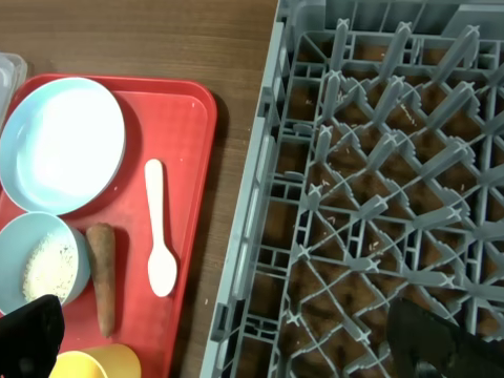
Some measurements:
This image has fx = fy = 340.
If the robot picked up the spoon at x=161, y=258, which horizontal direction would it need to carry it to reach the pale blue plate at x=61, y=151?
left
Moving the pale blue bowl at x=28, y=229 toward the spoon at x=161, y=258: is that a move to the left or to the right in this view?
right
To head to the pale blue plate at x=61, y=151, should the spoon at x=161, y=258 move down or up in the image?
up
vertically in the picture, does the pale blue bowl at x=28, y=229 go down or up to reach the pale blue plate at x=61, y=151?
up
